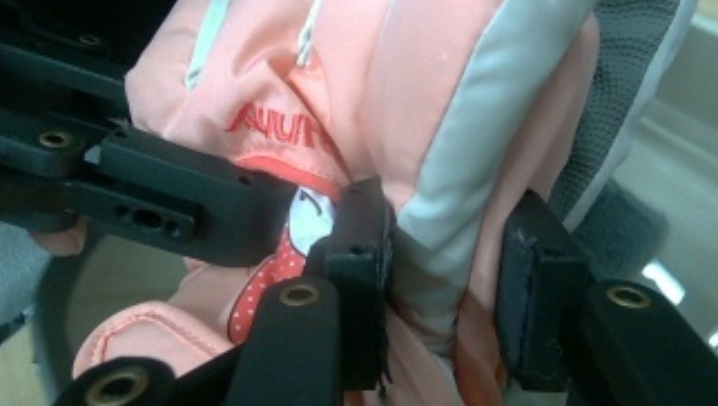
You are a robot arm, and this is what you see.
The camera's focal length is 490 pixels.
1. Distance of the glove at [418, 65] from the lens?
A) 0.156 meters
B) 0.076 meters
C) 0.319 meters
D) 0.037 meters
B
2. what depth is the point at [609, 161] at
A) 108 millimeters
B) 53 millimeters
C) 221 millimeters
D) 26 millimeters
A
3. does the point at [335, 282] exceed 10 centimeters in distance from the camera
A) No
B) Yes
A
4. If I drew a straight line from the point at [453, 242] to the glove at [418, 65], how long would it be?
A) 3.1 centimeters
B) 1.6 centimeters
A
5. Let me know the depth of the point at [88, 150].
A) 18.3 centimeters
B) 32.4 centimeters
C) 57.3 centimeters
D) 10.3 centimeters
D
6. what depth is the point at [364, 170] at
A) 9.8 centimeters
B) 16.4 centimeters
A
